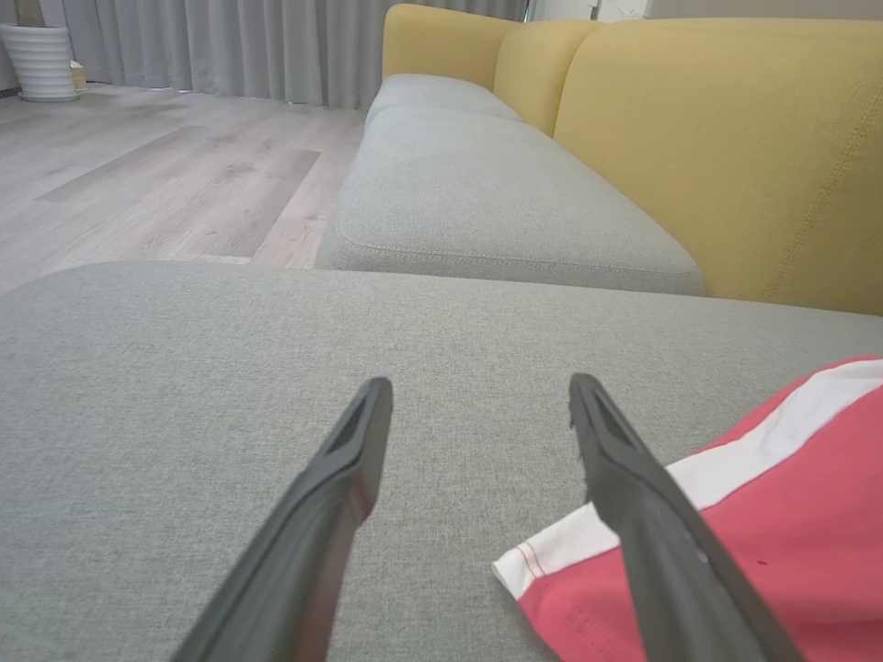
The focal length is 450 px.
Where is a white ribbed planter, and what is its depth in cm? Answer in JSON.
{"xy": [38, 44], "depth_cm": 223.0}
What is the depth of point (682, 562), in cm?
6.3
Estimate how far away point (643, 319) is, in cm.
39.9
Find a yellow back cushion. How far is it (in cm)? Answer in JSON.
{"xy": [810, 141], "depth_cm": 55.3}
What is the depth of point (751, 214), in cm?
63.8
